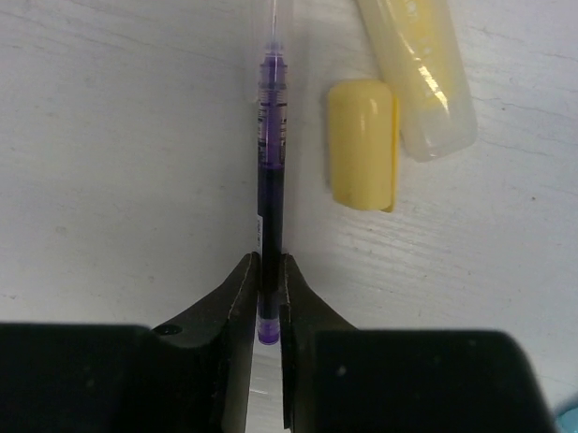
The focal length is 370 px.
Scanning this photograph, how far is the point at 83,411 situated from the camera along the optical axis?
29 millimetres

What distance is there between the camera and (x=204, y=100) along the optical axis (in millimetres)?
129

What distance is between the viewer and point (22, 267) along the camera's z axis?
15.4 centimetres

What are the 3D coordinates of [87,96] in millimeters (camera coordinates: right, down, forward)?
(-72, -43, 130)

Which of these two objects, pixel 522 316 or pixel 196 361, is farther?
pixel 522 316

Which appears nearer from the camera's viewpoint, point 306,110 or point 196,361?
point 196,361

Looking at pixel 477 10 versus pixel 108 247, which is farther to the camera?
pixel 108 247

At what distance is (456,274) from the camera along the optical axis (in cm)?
15.0

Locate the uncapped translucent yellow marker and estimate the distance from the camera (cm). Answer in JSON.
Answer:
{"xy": [416, 69], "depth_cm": 11.2}

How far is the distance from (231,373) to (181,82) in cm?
9.8

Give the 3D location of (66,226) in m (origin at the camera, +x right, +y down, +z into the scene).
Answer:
(-0.090, 0.004, 0.147)

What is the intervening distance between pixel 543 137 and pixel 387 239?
0.07 metres

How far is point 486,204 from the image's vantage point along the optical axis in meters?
0.14

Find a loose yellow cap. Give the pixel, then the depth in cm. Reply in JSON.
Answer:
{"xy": [363, 143], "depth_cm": 11.4}

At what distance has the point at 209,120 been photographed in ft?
0.43

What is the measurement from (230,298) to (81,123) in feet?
0.30

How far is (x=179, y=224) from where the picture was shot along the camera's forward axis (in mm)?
145

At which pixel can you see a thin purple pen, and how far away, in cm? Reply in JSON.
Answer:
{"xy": [269, 171], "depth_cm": 12.7}

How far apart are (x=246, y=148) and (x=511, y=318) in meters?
0.13

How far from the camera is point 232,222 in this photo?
14.4 centimetres
